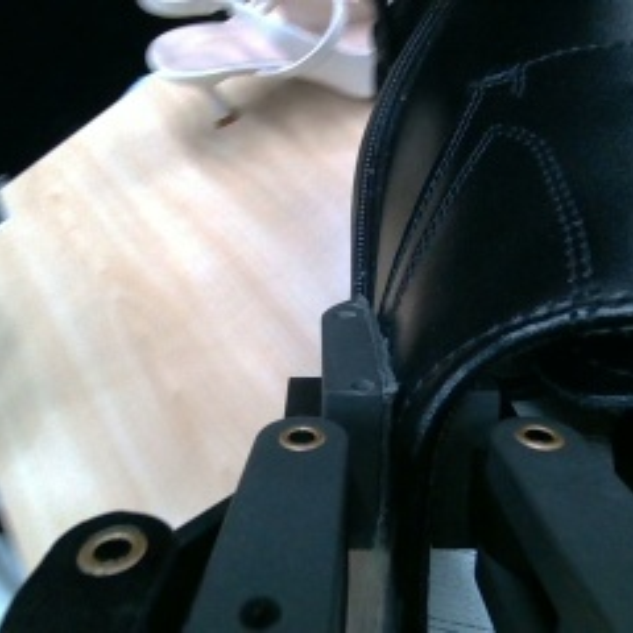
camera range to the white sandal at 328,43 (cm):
35.6
